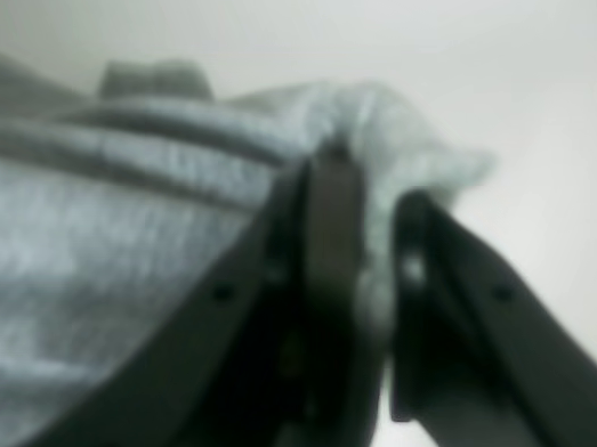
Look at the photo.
Of pixel (x=176, y=414) and pixel (x=240, y=261), which one is farther from the camera? -> The farther one is pixel (x=240, y=261).
Check which of pixel (x=400, y=18) and pixel (x=77, y=435) is farther from the camera. -> Pixel (x=400, y=18), by depth.
How much extra depth does pixel (x=249, y=40) have over pixel (x=580, y=382)? -> Close to 15.8 inches.
depth from camera for pixel (x=594, y=107) -> It's roughly 15.1 inches from the lens.
Roughly how far is pixel (x=176, y=414) from pixel (x=580, y=382) in the actual scene? -> roughly 1.7 inches
